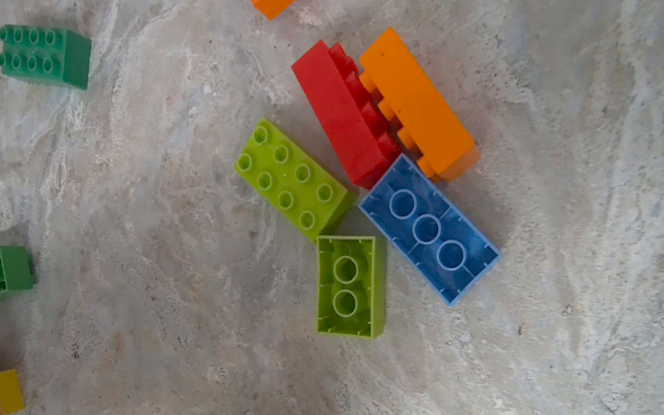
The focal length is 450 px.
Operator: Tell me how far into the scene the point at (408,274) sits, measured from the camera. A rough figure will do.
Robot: 9 in
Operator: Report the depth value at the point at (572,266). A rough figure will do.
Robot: 8 in
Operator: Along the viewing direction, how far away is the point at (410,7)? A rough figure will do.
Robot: 10 in
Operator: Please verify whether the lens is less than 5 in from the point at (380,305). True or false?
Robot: false
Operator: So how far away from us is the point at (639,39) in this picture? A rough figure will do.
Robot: 8 in
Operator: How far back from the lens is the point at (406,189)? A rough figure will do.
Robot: 9 in
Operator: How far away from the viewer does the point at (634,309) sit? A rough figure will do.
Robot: 8 in
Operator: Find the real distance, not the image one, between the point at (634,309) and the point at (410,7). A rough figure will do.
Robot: 7 in
